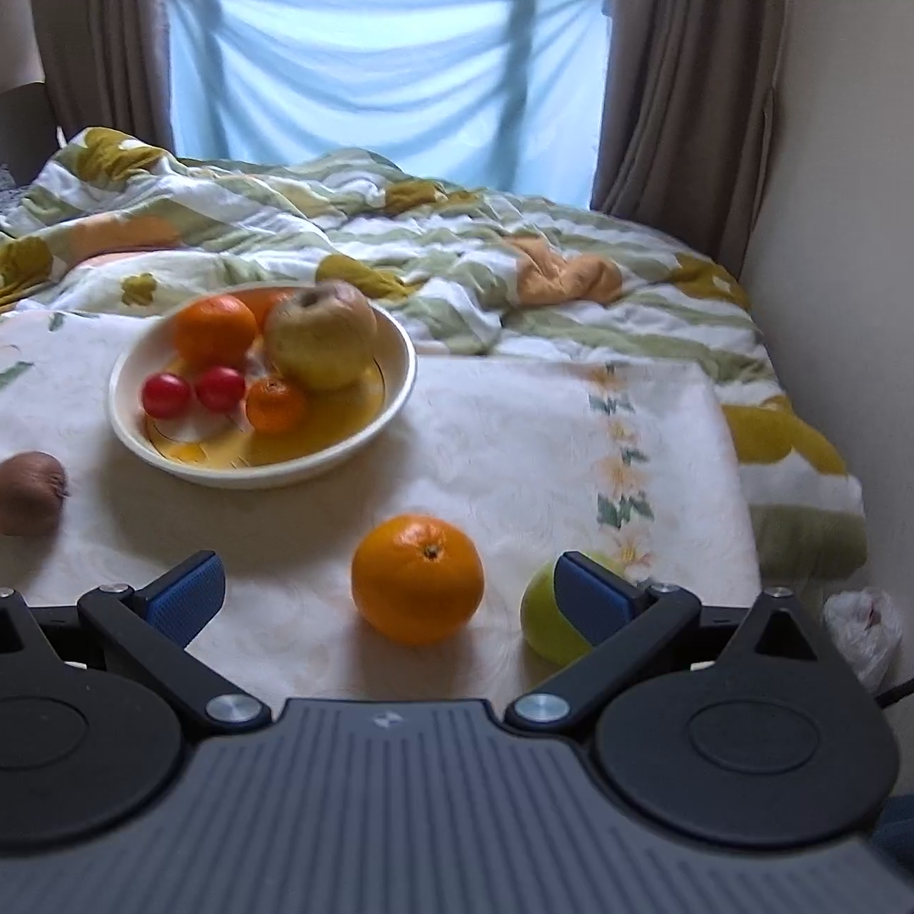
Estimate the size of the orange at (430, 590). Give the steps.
Real size ~ 5.6 cm
Edge pixels: (365, 536), (467, 621)
Size in the image = sqrt((467 - 365)**2 + (621 - 536)**2) = 133 px
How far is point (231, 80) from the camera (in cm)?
129.3
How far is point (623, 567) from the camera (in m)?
0.251
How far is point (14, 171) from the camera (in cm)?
114.1
